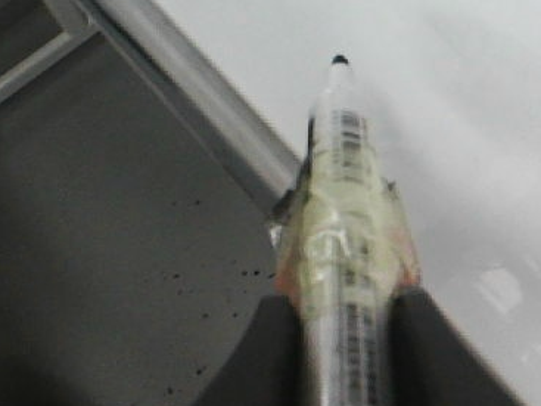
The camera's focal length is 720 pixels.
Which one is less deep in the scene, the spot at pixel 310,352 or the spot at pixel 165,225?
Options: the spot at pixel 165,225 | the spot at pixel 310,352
the spot at pixel 310,352
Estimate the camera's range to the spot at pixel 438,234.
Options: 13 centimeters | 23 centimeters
23 centimeters
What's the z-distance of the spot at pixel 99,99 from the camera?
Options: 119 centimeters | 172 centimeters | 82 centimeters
119 centimeters
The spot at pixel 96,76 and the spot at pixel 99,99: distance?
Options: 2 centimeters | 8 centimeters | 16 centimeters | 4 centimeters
4 centimeters
